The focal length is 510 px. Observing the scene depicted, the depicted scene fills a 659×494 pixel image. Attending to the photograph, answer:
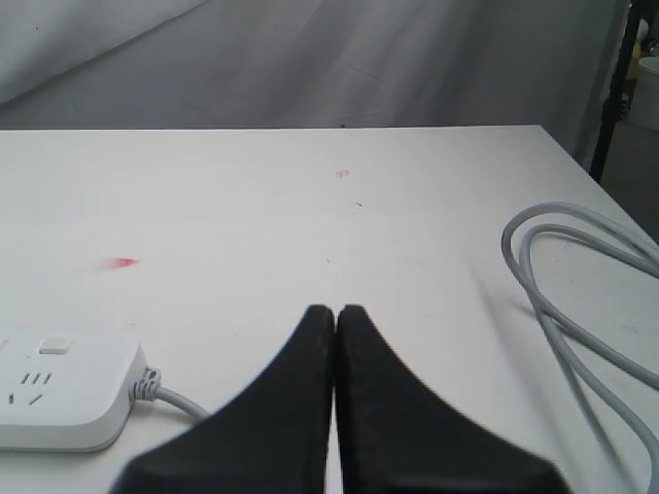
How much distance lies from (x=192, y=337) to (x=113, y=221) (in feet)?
0.60

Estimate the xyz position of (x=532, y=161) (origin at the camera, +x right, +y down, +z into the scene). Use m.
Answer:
(0.239, -0.078, 0.598)

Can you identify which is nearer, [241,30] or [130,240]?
[130,240]

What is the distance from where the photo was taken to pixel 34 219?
486mm

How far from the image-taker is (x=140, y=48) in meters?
0.87

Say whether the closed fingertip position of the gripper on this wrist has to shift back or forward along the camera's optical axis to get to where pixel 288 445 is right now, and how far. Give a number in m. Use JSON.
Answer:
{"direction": "back", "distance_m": 0.060}

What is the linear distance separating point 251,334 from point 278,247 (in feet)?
0.35

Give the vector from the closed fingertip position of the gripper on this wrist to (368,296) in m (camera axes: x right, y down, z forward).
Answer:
(0.029, 0.021, 0.279)

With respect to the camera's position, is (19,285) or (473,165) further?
(473,165)

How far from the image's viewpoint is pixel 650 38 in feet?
8.98

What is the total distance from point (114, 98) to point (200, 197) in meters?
0.50

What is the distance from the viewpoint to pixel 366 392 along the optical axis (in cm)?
7.8

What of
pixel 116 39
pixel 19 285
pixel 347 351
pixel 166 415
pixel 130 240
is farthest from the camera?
pixel 116 39

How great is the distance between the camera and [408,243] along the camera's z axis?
0.46 meters

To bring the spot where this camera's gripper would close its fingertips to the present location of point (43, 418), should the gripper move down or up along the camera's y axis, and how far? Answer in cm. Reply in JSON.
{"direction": "down", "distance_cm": 6.9}

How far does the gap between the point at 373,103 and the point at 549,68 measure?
32.6 centimetres

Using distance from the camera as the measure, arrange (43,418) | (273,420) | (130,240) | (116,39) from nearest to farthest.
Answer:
(273,420), (43,418), (130,240), (116,39)

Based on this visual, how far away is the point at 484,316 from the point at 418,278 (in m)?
0.06

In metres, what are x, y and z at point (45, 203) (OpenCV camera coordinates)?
(-0.282, -0.024, 0.511)

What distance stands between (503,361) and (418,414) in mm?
303

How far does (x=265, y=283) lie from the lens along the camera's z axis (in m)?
0.41

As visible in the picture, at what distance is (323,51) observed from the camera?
90.2 centimetres

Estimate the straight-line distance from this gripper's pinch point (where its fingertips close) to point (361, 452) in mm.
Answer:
60

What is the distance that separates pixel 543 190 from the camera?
0.54 m

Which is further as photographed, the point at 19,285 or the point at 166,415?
the point at 19,285

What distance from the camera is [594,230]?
48.0cm

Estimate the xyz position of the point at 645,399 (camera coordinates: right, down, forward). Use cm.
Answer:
(19.9, 10.8, 32.2)
